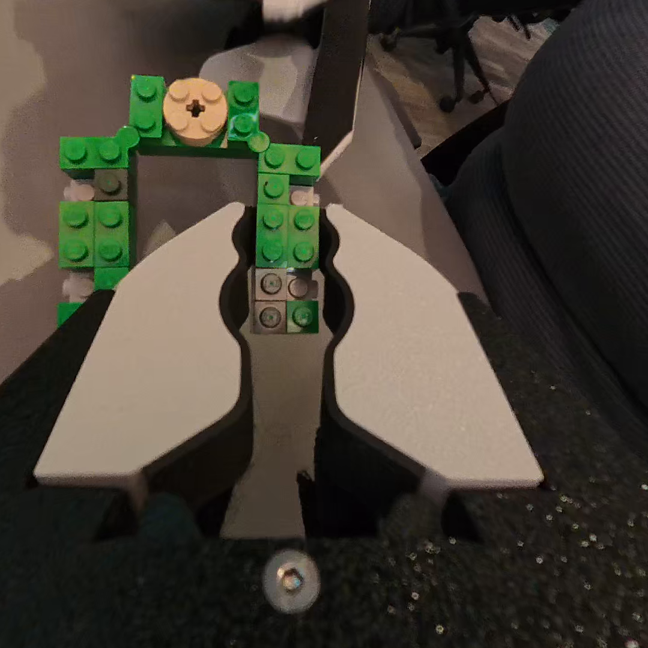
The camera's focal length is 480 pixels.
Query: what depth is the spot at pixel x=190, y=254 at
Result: 0.101 m
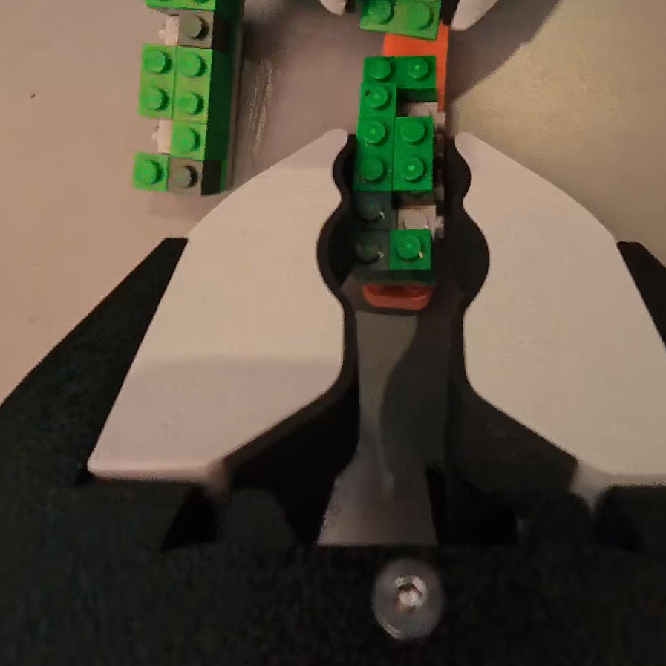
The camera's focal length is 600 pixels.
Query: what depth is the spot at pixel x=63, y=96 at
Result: 0.150 m
